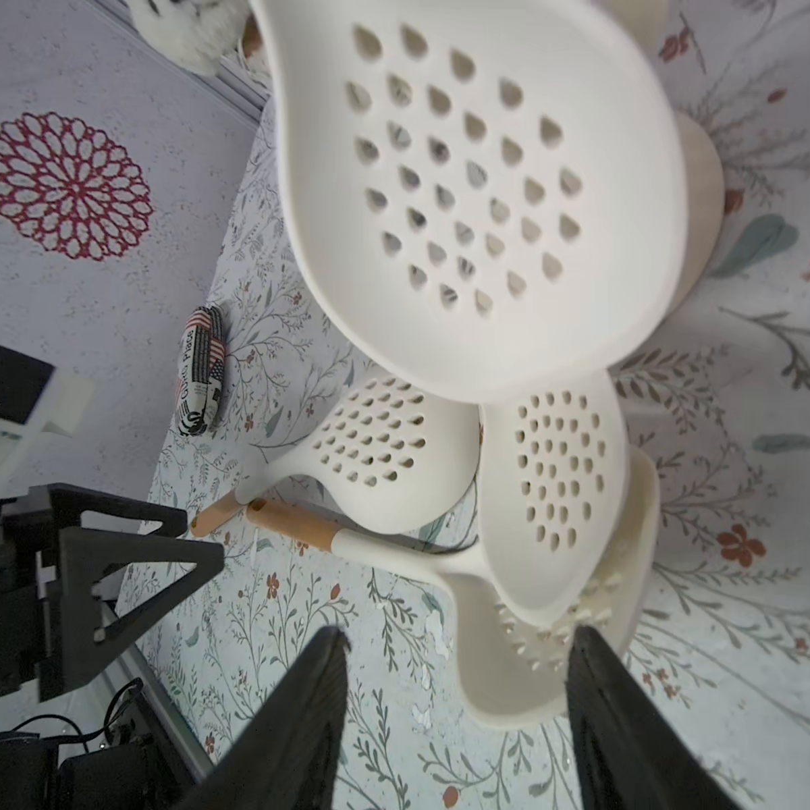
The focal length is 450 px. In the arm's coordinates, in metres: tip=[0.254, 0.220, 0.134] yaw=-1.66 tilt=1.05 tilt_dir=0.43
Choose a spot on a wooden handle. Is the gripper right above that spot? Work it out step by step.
Wooden handle: pixel (274, 516)
Spot straight below the gripper: (660, 629)
Error right in the picture ≈ -0.279 m
Error up in the picture ≈ 0.064 m
Picture right, in the arm's axes = (cos(yaw), sin(yaw)) = (cos(-1.66), sin(-1.66)) = (-0.089, -0.996)
Picture up, in the arm's axes = (-sin(yaw), cos(yaw)) = (0.996, -0.089)
Move = error right × picture right + error up × picture up = -0.279 × (-0.089, -0.996) + 0.064 × (0.996, -0.089) = (0.089, 0.272) m
New position = tip + move = (0.254, 0.220) + (0.089, 0.272) = (0.343, 0.492) m
Length of the move = √(0.089² + 0.272²) = 0.286 m
Lined up (within 0.02 m)? 0.286 ≥ 0.02, so no
